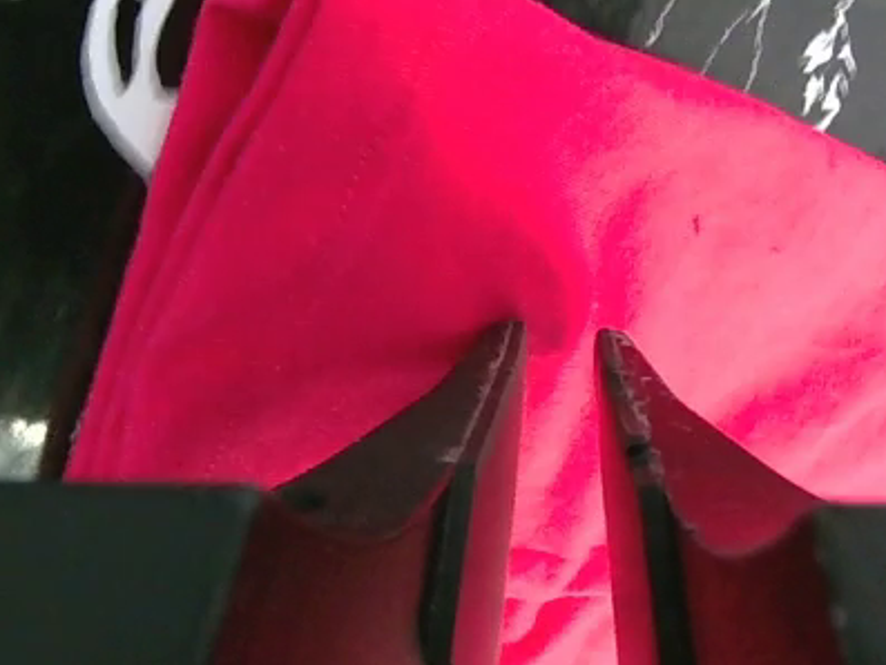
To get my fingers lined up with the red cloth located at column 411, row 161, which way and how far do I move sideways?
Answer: 1.8 cm to the left
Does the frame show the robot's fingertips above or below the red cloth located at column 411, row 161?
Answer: below
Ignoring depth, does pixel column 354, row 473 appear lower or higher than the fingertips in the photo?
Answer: lower
